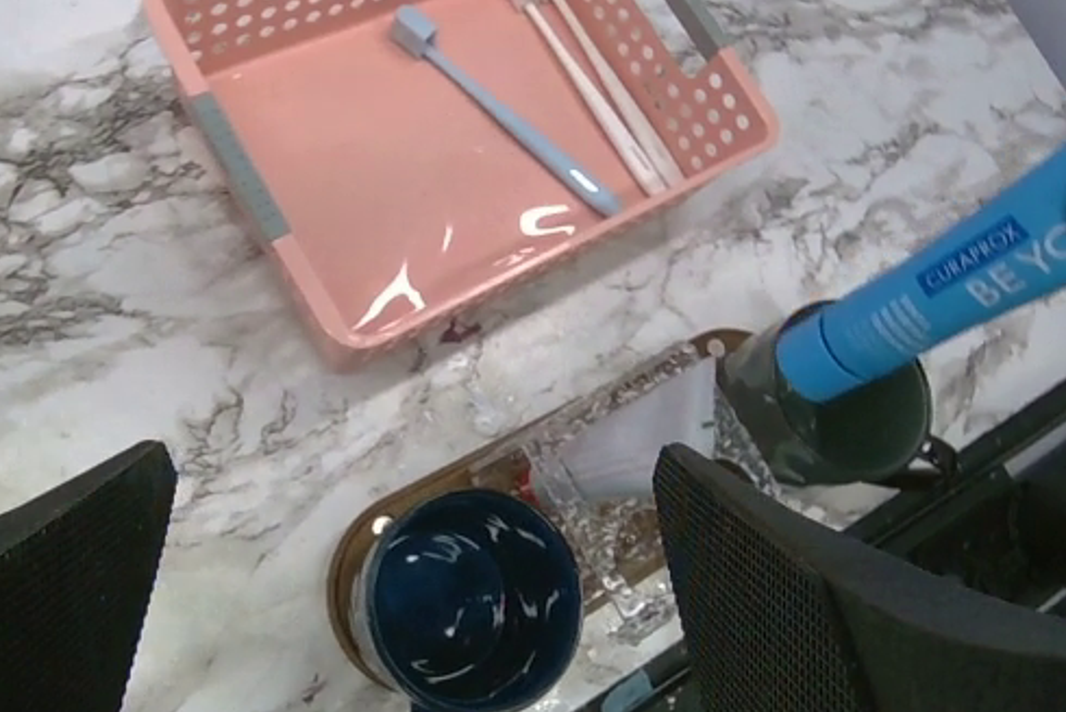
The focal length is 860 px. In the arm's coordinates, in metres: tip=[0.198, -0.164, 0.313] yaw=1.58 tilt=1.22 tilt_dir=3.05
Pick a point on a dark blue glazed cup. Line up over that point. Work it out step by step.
Dark blue glazed cup: pixel (466, 593)
Spot straight below the gripper: (271, 584)
Error right in the picture ≈ 0.090 m
Error up in the picture ≈ -0.005 m
Picture right, in the arm's axes = (cos(yaw), sin(yaw)) = (cos(1.58), sin(1.58)) = (-0.009, 1.000)
Picture up, in the arm's axes = (-sin(yaw), cos(yaw)) = (-1.000, -0.009)
Move = error right * picture right + error up * picture up = 0.090 * (-0.009, 1.000) + (-0.005) * (-1.000, -0.009) = (0.004, 0.090) m
New position = tip + move = (0.198, -0.164) + (0.004, 0.090) = (0.202, -0.074) m
Length of the move = sqrt(0.004^2 + 0.090^2) = 0.090 m
Already lined up (within 0.02 m)? 0.090 >= 0.02, so no
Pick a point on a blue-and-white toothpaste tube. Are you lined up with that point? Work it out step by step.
Blue-and-white toothpaste tube: pixel (1012, 255)
Spot straight below the gripper: (271, 584)
Error right in the picture ≈ 0.178 m
Error up in the picture ≈ 0.073 m
Picture right, in the arm's axes = (cos(yaw), sin(yaw)) = (cos(1.58), sin(1.58)) = (-0.009, 1.000)
Picture up, in the arm's axes = (-sin(yaw), cos(yaw)) = (-1.000, -0.009)
Move = error right * picture right + error up * picture up = 0.178 * (-0.009, 1.000) + 0.073 * (-1.000, -0.009) = (-0.075, 0.177) m
New position = tip + move = (0.198, -0.164) + (-0.075, 0.177) = (0.123, 0.013) m
Length of the move = sqrt((-0.075)^2 + 0.177^2) = 0.192 m
Lined up (within 0.02 m)? 0.192 >= 0.02, so no
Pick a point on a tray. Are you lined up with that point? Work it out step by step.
Tray: pixel (397, 207)
Spot straight below the gripper: (271, 584)
Error right in the picture ≈ 0.057 m
Error up in the picture ≈ 0.212 m
Picture right, in the arm's axes = (cos(yaw), sin(yaw)) = (cos(1.58), sin(1.58)) = (-0.009, 1.000)
Picture up, in the arm's axes = (-sin(yaw), cos(yaw)) = (-1.000, -0.009)
Move = error right * picture right + error up * picture up = 0.057 * (-0.009, 1.000) + 0.212 * (-1.000, -0.009) = (-0.213, 0.055) m
New position = tip + move = (0.198, -0.164) + (-0.213, 0.055) = (-0.015, -0.109) m
Length of the move = sqrt((-0.213)^2 + 0.055^2) = 0.220 m
Lined up (within 0.02 m)? 0.220 >= 0.02, so no
